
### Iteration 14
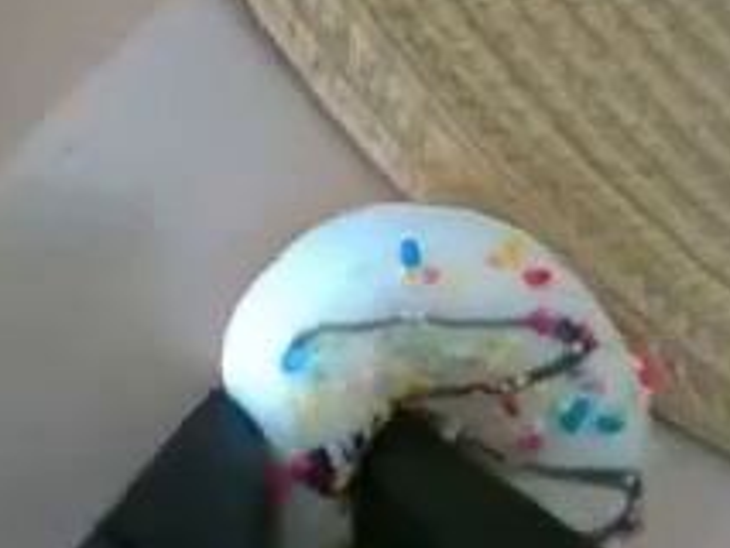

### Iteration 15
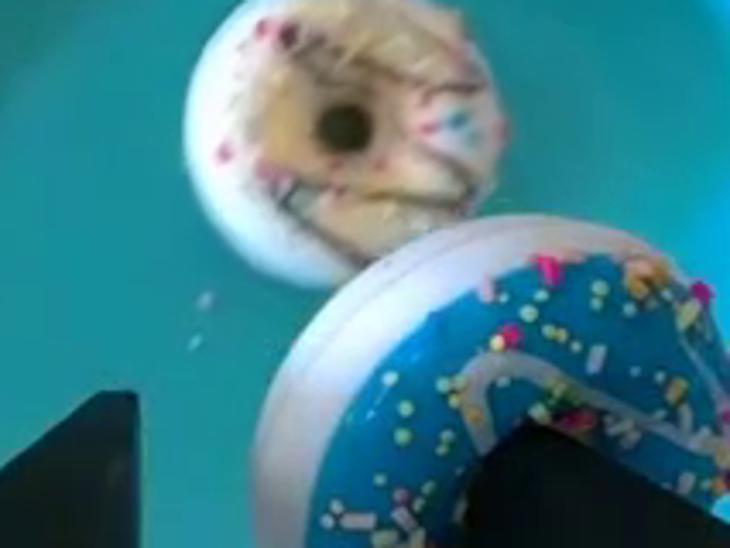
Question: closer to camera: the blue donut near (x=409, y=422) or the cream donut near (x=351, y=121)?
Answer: The blue donut.

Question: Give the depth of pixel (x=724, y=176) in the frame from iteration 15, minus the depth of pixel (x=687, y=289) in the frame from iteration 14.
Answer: 7.2 centimetres.


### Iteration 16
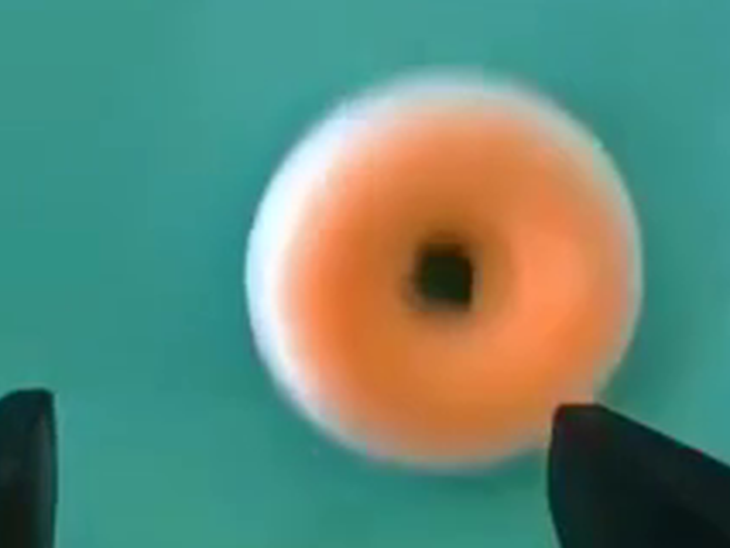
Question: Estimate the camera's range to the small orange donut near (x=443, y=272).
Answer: 14.3 centimetres.

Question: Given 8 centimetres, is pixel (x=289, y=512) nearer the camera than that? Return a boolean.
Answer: False

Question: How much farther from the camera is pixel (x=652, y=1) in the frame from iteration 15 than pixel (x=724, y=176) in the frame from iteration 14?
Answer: 6.3 centimetres.


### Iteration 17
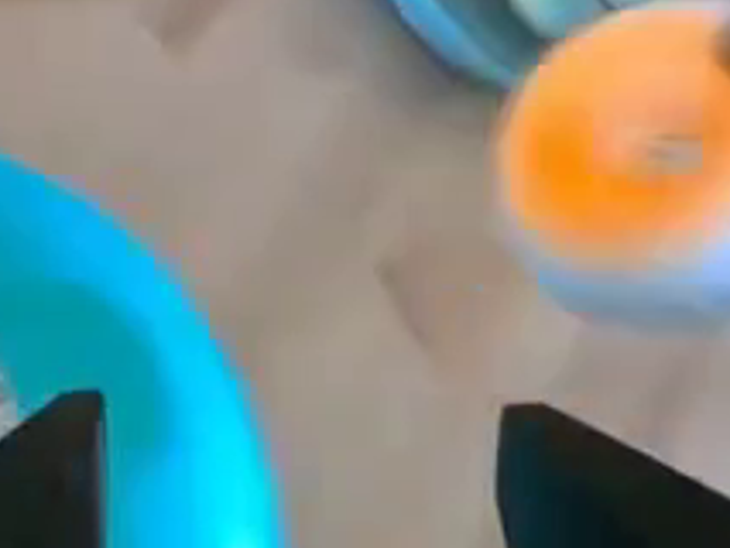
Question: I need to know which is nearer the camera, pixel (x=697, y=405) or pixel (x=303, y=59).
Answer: Pixel (x=303, y=59).

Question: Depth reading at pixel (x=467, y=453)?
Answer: 35.1 centimetres.

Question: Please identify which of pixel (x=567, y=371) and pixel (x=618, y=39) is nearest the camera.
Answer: Pixel (x=618, y=39).

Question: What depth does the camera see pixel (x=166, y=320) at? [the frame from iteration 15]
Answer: 17.7 centimetres.

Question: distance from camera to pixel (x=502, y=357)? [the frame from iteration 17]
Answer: 36.5 centimetres.

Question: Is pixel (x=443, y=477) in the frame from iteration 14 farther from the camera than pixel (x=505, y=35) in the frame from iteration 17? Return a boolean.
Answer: False

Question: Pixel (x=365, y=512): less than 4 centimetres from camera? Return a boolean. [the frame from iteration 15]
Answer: False

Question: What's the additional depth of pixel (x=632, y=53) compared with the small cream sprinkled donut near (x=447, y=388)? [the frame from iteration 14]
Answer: 2.0 centimetres.

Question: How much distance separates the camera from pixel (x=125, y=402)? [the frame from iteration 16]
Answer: 14.1 centimetres.

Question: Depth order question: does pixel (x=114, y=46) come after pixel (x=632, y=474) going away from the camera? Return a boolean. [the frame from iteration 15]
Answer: True

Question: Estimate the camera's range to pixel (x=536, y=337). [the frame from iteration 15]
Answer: 9.4 centimetres.

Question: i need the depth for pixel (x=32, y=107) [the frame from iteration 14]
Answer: 9.2 centimetres.

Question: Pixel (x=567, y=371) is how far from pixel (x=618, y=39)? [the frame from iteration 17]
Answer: 25.4 centimetres.

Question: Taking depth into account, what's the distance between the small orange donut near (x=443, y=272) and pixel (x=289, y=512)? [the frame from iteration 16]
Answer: 3.6 centimetres.

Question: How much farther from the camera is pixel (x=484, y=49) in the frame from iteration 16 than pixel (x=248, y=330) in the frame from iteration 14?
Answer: 4.7 centimetres.

